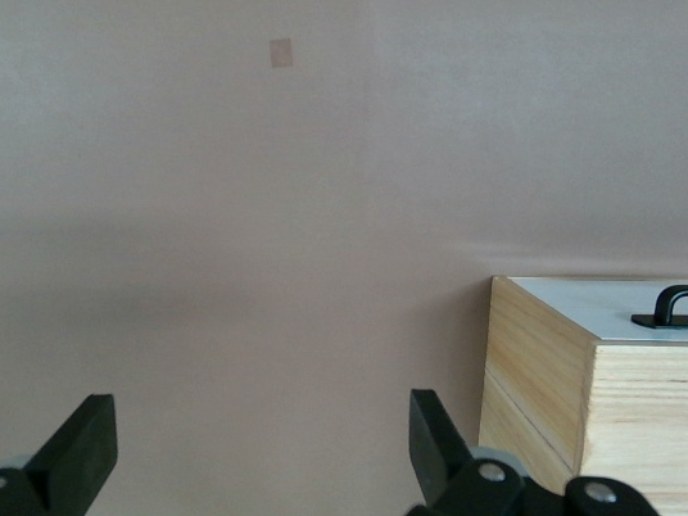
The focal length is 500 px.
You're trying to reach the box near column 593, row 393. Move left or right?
Right.
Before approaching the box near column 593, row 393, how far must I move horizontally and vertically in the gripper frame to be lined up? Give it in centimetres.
24.0 cm right, then 9.6 cm down.
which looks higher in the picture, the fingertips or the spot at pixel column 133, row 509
The fingertips.
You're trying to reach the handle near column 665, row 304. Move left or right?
Right.
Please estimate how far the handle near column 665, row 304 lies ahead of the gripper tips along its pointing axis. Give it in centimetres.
Approximately 25.4 cm.
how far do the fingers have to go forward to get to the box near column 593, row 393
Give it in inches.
Approximately 8.3 in.
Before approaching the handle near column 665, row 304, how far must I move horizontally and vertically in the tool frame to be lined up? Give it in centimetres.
32.5 cm right, then 3.8 cm down.
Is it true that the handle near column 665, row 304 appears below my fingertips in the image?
No.
